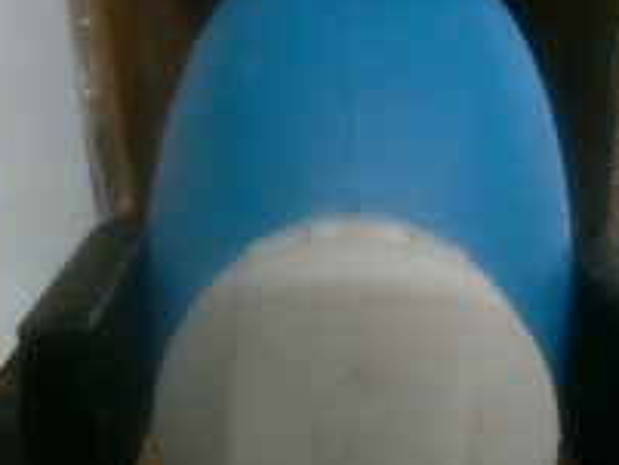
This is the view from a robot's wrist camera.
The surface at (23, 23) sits 28.1 cm from the camera.
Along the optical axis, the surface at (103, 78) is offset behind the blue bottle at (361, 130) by 4.7 cm.
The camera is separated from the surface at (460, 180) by 7.7 cm.
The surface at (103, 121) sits 12.4 cm from the camera.
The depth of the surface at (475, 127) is 8.0 cm.
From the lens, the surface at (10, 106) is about 28.9 cm away.
